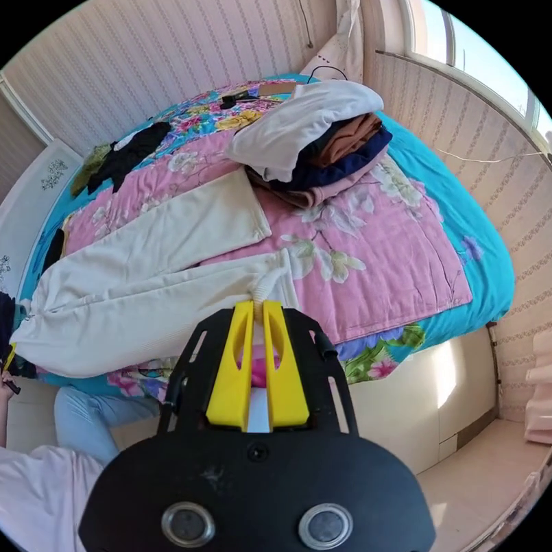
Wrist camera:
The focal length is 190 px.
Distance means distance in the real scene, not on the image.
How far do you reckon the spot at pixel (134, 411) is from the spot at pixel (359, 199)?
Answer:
98.7 cm
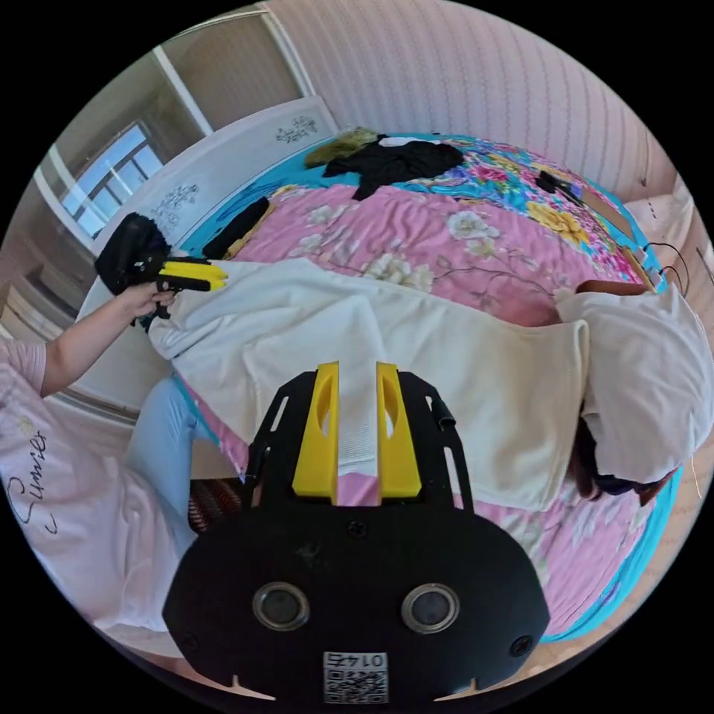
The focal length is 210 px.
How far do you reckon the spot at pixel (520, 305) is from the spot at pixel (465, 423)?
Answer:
20.8 cm
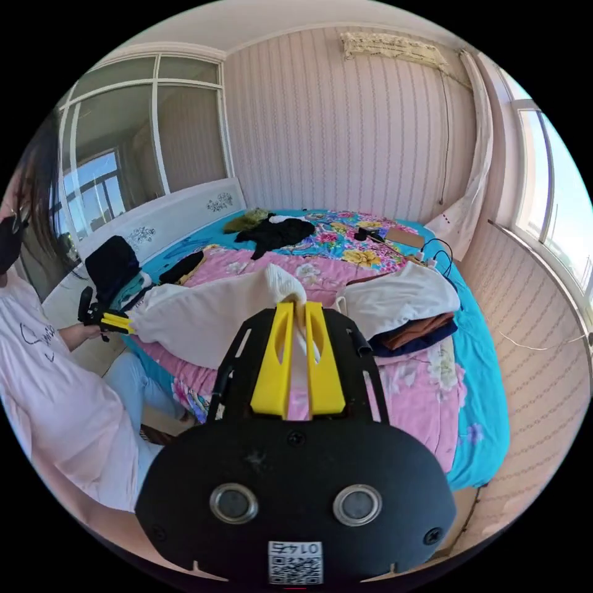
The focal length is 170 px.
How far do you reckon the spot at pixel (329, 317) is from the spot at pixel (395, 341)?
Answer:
31.7 cm
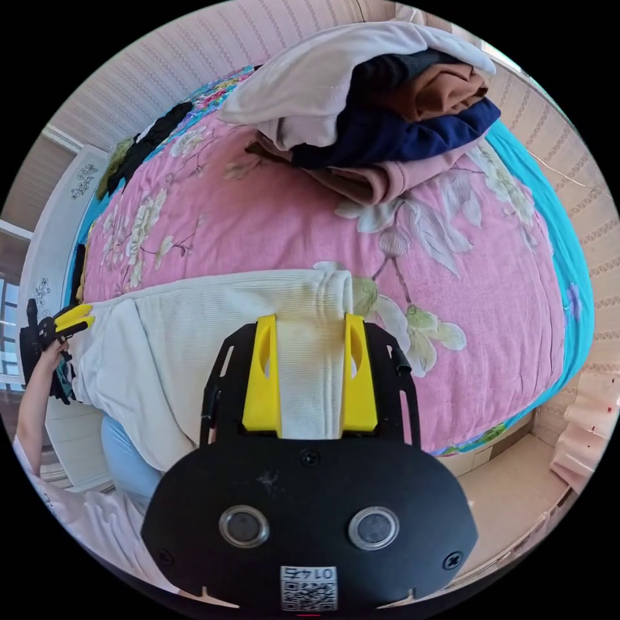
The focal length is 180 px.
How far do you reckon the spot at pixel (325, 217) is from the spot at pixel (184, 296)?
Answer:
17.0 cm
